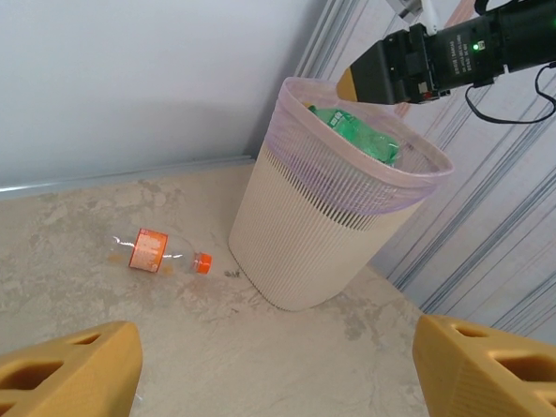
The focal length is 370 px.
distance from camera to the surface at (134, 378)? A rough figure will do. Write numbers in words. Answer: Nine centimetres
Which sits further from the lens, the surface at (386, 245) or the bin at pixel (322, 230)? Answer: The surface at (386, 245)
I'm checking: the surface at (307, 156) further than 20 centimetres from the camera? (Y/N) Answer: Y
